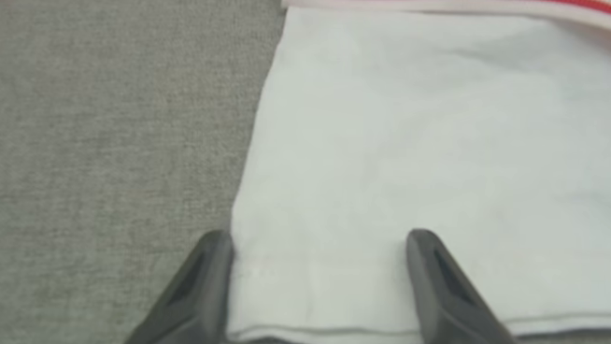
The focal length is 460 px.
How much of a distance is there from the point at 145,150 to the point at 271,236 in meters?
0.045

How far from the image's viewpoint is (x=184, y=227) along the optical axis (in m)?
0.111

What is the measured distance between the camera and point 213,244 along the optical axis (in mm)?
96

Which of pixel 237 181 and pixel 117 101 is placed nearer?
pixel 237 181

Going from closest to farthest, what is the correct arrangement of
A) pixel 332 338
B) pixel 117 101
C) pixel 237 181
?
pixel 332 338 < pixel 237 181 < pixel 117 101

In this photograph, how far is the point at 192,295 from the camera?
83mm

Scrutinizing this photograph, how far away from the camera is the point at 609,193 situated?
109mm

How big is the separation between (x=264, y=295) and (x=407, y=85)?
2.96 inches

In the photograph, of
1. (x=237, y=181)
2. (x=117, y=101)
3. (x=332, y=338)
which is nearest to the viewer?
(x=332, y=338)

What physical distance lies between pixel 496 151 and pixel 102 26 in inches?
5.49

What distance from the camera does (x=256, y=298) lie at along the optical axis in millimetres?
97

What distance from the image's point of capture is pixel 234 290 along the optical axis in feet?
0.323

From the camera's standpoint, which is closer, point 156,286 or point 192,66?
point 156,286

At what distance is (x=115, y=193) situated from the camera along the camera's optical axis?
118 millimetres

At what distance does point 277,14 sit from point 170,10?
39 millimetres

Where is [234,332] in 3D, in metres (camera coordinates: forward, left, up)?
(0.092, 0.014, -0.033)

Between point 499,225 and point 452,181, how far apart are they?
16mm

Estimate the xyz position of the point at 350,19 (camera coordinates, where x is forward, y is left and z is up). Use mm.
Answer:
(151, -15, 49)

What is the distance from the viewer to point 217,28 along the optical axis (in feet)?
0.546

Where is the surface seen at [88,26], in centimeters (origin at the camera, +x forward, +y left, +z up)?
(16.9, 7.6, 5.1)

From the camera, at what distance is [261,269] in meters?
0.102
